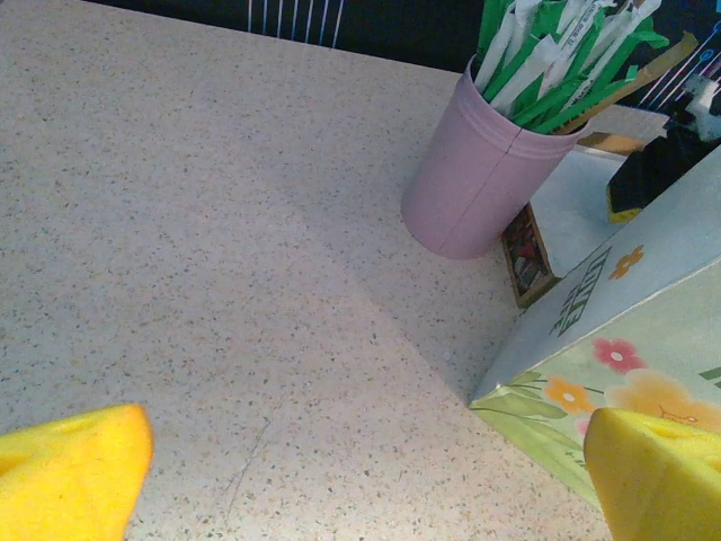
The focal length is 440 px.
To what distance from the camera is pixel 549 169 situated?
0.339 m

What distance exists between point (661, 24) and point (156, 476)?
0.785m

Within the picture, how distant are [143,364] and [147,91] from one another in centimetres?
29.8

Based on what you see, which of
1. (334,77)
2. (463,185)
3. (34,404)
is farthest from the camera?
(334,77)

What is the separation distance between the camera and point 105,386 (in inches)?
11.63

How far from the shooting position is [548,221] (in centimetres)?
44.6

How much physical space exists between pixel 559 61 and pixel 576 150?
0.906ft

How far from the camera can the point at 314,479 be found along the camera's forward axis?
0.295 metres

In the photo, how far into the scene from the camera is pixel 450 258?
1.401 ft

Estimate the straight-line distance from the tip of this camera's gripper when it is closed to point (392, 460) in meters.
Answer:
0.244

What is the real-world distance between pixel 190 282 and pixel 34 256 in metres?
0.117

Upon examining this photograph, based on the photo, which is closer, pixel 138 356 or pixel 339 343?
pixel 138 356

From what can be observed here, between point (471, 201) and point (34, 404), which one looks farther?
point (471, 201)

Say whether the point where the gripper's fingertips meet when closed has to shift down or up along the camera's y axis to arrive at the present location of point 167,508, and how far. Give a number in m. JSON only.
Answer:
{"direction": "down", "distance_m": 0.113}

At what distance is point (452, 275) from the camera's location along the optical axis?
417mm

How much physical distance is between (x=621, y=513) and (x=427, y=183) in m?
0.330

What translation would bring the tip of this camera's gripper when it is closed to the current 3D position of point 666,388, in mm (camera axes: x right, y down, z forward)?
(148, 24, 118)

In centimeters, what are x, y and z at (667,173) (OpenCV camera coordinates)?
(26.3, -8.3, 37.1)

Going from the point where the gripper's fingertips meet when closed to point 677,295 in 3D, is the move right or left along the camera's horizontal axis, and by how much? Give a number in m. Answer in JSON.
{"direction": "right", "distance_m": 0.132}

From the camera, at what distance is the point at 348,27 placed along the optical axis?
0.571 metres

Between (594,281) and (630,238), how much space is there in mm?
33

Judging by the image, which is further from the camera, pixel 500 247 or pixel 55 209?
pixel 500 247

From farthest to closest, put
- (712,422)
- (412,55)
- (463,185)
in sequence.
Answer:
(412,55) > (463,185) > (712,422)

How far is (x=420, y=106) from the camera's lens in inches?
21.58

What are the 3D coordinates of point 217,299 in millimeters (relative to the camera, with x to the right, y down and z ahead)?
(-113, 23, 349)

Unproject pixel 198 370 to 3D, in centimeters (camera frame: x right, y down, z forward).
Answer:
(-11.7, 7.3, 31.6)

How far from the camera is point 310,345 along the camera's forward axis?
1.135 feet
